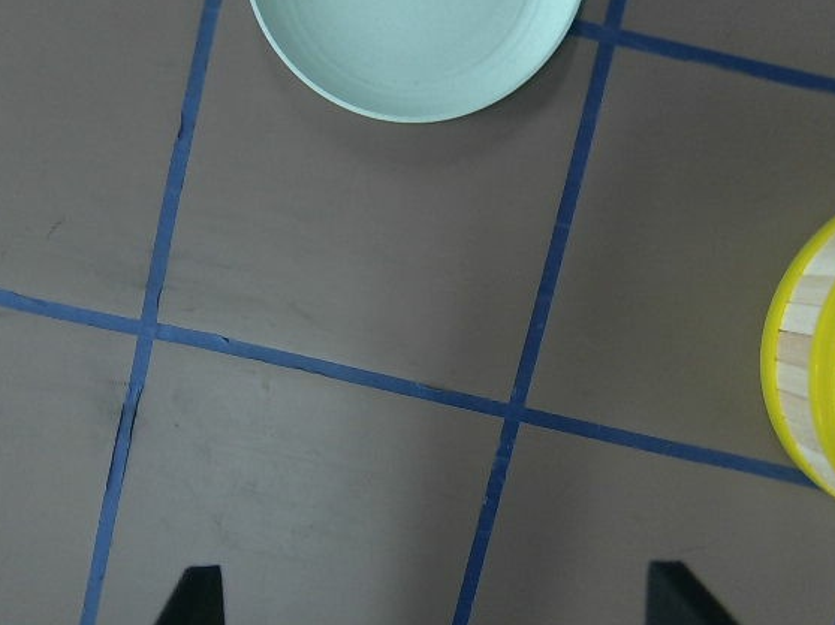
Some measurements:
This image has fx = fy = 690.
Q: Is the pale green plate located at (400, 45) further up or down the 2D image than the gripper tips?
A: up
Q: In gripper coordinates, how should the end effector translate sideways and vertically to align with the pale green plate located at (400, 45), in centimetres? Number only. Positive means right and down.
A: [0.2, -20.2]
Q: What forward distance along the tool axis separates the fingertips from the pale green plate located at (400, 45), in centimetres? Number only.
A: 28.0
